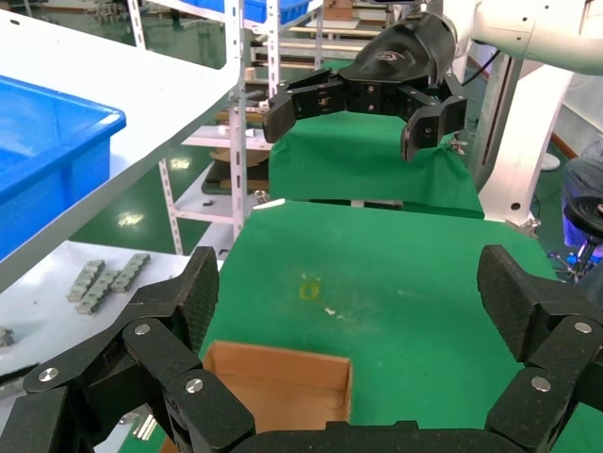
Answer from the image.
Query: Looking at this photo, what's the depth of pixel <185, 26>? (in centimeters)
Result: about 468.7 centimeters
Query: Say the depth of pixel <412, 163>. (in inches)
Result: about 53.6 inches
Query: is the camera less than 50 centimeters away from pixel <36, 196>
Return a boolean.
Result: true
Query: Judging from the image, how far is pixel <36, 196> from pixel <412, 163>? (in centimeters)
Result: about 121.1 centimeters
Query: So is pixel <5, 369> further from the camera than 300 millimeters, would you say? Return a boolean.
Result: true
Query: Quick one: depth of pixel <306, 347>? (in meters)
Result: about 0.593 meters
